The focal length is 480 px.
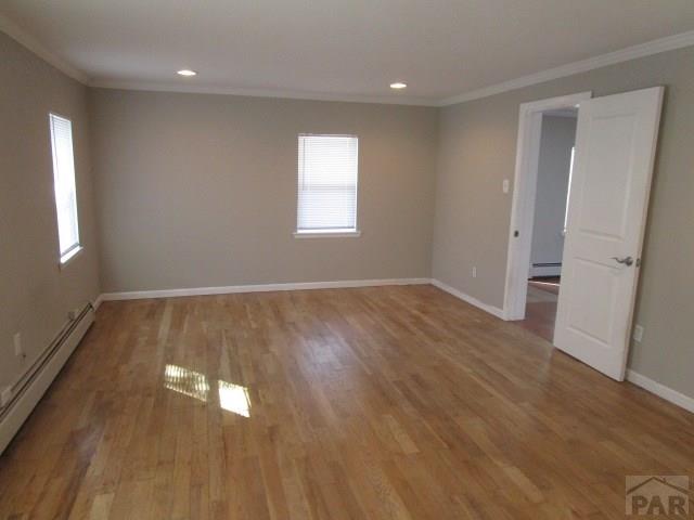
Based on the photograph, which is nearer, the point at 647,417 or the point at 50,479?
the point at 50,479

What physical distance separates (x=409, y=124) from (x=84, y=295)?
4121 millimetres

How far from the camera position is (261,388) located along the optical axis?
333 cm

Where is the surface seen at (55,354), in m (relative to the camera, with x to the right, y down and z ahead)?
(-2.09, 0.68, 3.43)

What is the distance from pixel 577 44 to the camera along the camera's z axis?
324cm

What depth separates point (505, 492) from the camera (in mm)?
2297

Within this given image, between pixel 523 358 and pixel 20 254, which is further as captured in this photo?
pixel 523 358

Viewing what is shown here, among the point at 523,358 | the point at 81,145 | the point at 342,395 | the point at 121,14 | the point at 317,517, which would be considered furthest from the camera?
the point at 81,145

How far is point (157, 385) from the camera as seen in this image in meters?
3.35

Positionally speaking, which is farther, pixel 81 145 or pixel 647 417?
pixel 81 145

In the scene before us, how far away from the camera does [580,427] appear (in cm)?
290

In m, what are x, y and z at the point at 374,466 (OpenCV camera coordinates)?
(0.14, 1.07, 2.48)

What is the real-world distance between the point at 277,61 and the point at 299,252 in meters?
2.57

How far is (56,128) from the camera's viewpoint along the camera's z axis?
4012 millimetres

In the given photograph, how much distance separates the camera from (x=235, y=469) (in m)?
2.43

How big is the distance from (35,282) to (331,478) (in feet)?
7.81

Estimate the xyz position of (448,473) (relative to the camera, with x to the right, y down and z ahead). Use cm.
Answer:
(51, 109, 243)

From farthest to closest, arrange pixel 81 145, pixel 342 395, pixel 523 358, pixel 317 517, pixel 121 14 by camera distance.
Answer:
pixel 81 145 > pixel 523 358 > pixel 342 395 > pixel 121 14 > pixel 317 517

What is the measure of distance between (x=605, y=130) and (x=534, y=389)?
6.46ft

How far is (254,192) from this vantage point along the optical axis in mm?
5625

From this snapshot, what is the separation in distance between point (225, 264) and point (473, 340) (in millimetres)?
2990

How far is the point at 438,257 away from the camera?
6297 mm

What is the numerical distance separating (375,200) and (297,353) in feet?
8.89
